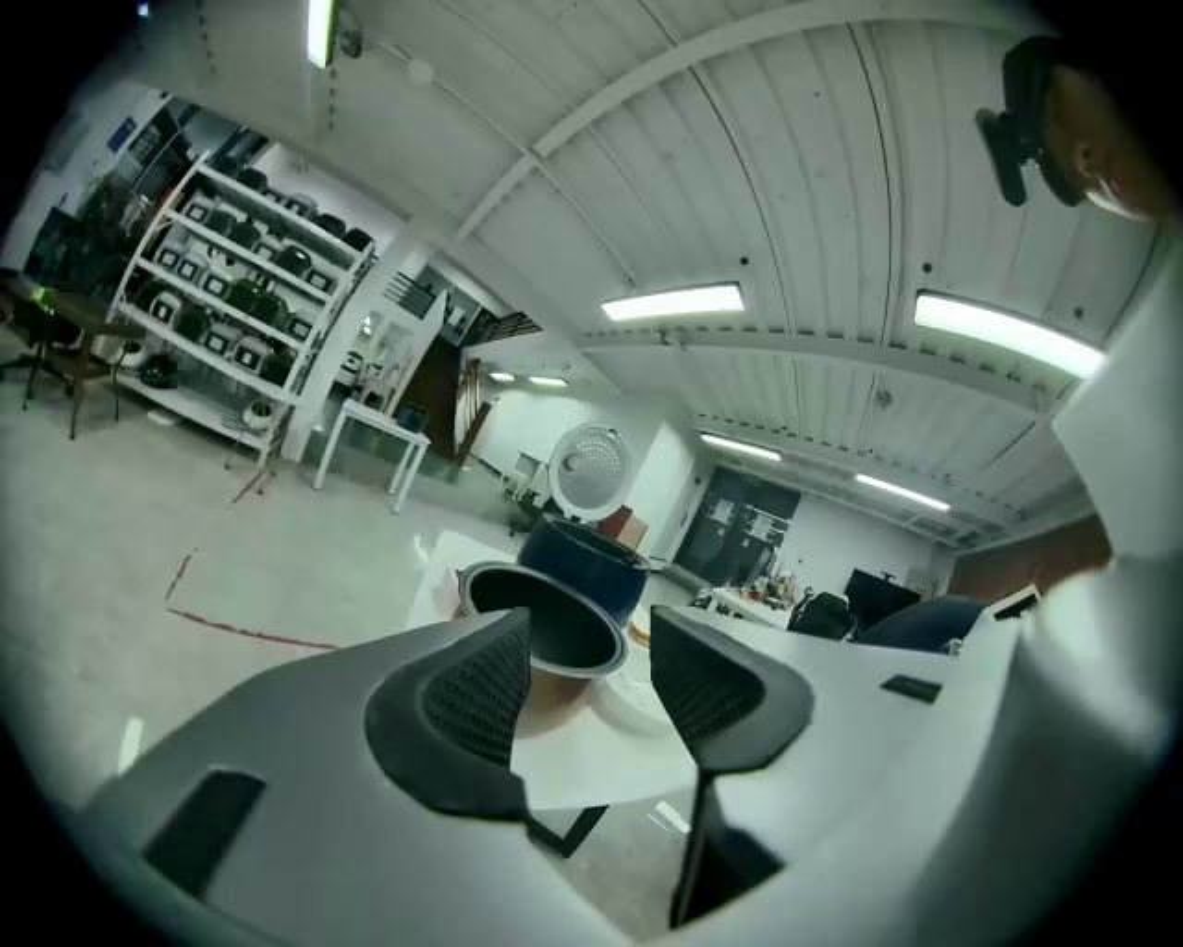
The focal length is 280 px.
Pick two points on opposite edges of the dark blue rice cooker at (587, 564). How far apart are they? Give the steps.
Actual span ≈ 25.5 cm
Opposite edges: (533, 531), (640, 597)
Span in pixels = √((640 − 533)² + (597 − 531)²) = 126 px
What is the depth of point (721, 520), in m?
4.668
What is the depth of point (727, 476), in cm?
486.4
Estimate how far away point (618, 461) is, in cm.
79.4
